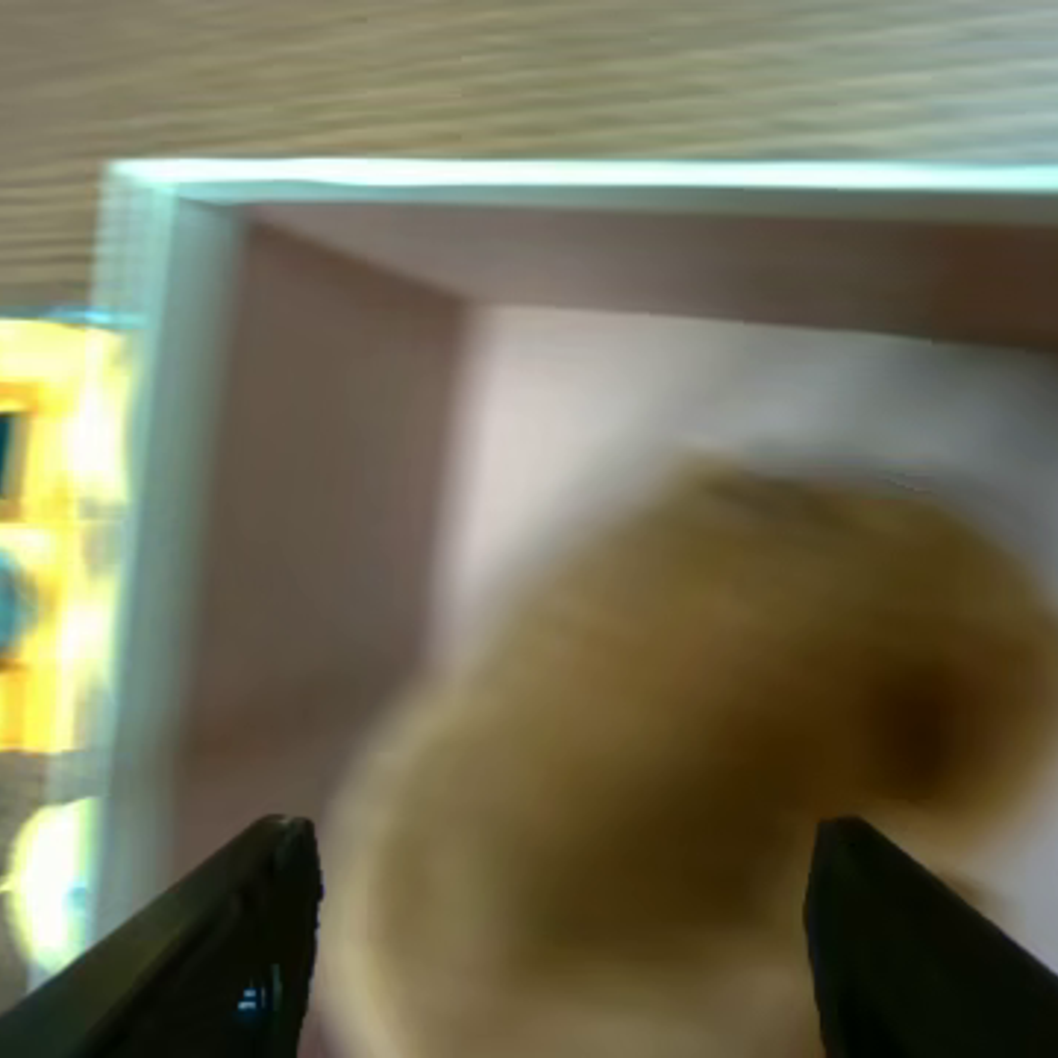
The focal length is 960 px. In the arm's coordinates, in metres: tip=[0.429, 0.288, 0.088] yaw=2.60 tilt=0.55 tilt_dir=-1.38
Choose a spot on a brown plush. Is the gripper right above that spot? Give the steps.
Brown plush: at (786, 659)
Spot straight below the gripper: (733, 701)
Gap right in the image ~ 0.009 m
Gap up in the image ~ 0.008 m
Image right, in the arm's axes = (cos(yaw), sin(yaw)) = (cos(2.60), sin(2.60)) = (-0.857, 0.516)
Image up, in the arm's axes = (-sin(yaw), cos(yaw)) = (-0.516, -0.857)
Move = gap right * image right + gap up * image up = 0.009 * (-0.857, 0.516) + 0.008 * (-0.516, -0.857) = (-0.012, -0.002) m
New position = tip + move = (0.429, 0.288) + (-0.012, -0.002) = (0.417, 0.286) m
Distance to move = sqrt((-0.012)**2 + (-0.002)**2) = 0.012 m
Lined up (within 0.02 m)? 0.012 < 0.02, so yes
